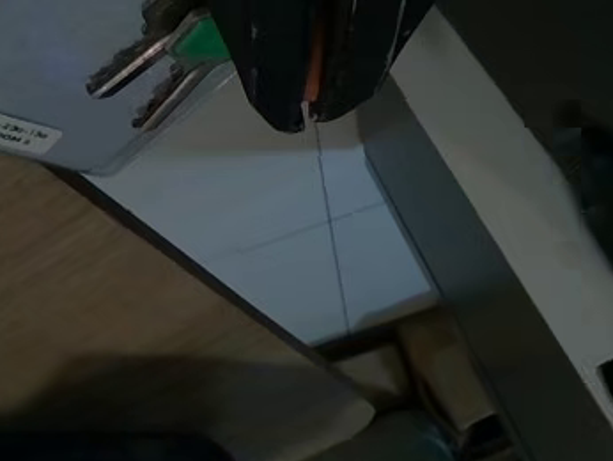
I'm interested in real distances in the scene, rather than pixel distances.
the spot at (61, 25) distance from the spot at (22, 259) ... 3.6 in
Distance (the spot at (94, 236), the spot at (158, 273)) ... 1.2 in
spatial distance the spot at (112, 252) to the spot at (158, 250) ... 0.6 in
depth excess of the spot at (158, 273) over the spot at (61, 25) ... 3.8 in
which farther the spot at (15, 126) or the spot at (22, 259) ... The spot at (22, 259)
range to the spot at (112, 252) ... 8.6 in
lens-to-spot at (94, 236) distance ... 8.3 in
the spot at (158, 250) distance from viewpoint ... 9.0 in
